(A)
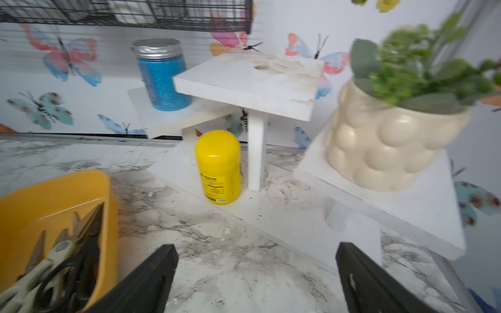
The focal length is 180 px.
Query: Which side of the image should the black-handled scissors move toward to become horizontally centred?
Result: Right.
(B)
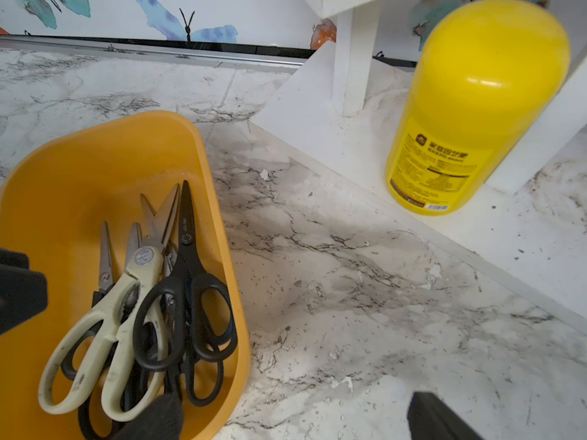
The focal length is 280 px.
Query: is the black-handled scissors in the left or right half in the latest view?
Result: Left.
